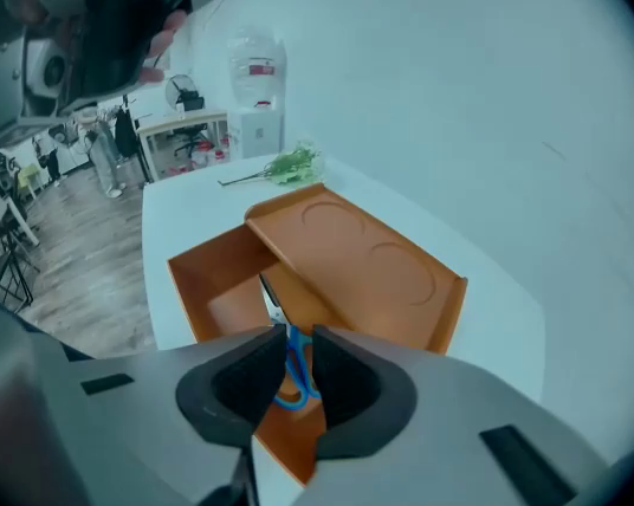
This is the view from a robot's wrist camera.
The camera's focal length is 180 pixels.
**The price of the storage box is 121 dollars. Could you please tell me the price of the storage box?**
The storage box costs 121 dollars.

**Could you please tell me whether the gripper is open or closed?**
Mostly closed, with a narrow gap.

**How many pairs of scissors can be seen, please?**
There is one pair of scissors.

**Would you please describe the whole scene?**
A gripper is positioned over a white table, where an orange-brown box sits with its lid resting askew and a pair of blue-handled scissors is visible between the gripper's jaws. A leafy green sprig or flower lies farther back on the table. In the background there is a room with a wood-look floor, a desk, a chair and a water dispenser with a large clear bottle.

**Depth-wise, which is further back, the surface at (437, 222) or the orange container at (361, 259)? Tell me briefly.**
The surface at (437, 222) sits farther back.

